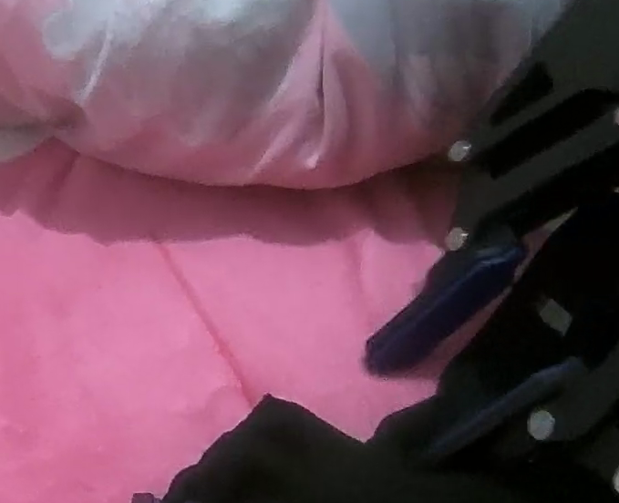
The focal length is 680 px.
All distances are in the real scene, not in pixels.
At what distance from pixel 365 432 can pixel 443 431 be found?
0.085 feet

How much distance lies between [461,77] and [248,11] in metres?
0.07

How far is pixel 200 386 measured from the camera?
20.0 centimetres

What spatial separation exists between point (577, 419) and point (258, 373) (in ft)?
0.33

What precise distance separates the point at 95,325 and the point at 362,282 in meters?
0.09

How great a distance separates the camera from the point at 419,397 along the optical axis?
19.9 cm

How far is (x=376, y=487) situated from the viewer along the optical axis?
0.548 ft

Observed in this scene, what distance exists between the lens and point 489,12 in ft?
0.66

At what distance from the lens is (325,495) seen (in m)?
0.17

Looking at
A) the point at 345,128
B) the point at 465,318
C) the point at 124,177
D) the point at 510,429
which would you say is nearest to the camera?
the point at 510,429

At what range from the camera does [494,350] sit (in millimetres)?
174

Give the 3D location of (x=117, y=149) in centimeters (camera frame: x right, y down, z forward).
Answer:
(-7.6, -4.2, 26.4)

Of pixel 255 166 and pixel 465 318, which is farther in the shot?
pixel 255 166

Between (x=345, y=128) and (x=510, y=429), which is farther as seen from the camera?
(x=345, y=128)

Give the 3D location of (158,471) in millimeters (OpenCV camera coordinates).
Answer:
(-40, 60, 175)

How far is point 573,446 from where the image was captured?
145 millimetres

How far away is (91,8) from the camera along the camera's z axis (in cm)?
21.4

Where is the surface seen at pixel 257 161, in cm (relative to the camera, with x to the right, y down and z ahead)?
(-1.8, -3.2, 24.2)

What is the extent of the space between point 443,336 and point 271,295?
0.07m

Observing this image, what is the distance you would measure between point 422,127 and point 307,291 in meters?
0.07

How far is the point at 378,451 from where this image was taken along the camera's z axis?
17.7 cm

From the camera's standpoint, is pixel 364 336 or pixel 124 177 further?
pixel 124 177

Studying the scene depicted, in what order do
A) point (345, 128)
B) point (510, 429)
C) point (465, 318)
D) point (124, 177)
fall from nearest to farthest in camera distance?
point (510, 429) → point (465, 318) → point (345, 128) → point (124, 177)
